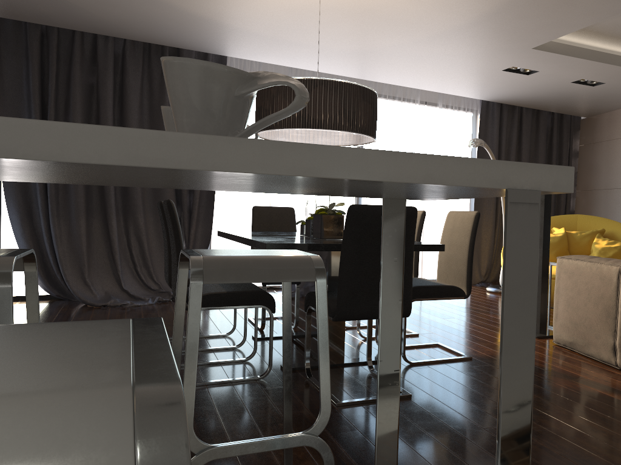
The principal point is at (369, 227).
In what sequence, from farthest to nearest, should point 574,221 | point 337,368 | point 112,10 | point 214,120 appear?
1. point 574,221
2. point 112,10
3. point 337,368
4. point 214,120

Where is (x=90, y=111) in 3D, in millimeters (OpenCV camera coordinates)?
(-2686, -1114, 5136)

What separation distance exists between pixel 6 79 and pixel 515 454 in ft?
18.3

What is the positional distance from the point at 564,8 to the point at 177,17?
306 cm

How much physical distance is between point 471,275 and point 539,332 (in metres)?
1.17

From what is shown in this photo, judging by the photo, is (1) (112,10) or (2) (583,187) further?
(2) (583,187)

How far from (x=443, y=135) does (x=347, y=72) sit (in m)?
1.98

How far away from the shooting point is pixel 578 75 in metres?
5.77

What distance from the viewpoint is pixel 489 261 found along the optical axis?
738 centimetres

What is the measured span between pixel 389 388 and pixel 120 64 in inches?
199

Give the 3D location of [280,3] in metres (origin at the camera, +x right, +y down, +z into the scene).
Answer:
(-0.67, -1.70, 4.04)

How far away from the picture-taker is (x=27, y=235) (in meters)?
4.94

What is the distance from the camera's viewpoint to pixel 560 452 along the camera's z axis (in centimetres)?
211

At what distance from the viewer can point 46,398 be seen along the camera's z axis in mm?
319

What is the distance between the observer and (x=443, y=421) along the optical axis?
239cm

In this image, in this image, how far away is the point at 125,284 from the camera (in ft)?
17.0

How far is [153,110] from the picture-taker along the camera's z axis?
5403 millimetres

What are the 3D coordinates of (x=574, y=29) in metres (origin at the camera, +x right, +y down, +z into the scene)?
(1.70, -1.63, 4.41)

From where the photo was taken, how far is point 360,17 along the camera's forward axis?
429 centimetres

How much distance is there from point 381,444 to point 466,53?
444 cm

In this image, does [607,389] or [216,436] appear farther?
[607,389]

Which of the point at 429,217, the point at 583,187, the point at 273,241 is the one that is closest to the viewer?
the point at 273,241

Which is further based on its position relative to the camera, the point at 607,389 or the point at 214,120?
the point at 607,389
